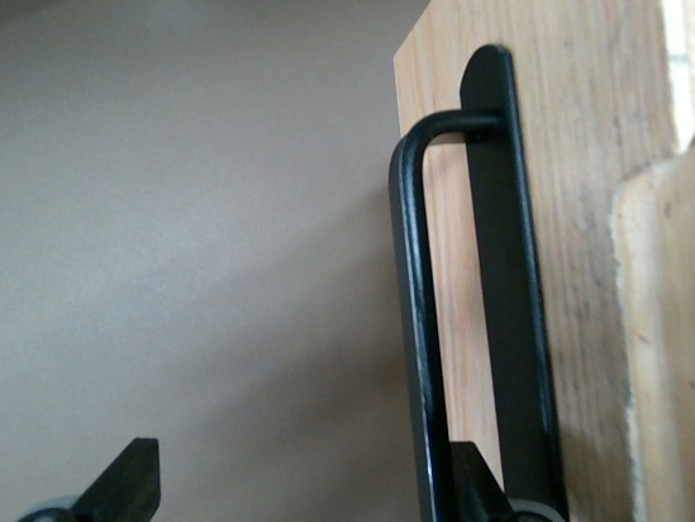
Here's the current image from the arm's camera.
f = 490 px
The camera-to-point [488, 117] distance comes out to 0.153 m.
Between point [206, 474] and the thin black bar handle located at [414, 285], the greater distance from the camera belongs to point [206, 474].
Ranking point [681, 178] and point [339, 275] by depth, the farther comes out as point [339, 275].
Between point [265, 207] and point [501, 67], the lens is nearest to point [501, 67].
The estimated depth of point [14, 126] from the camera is 0.350 m.
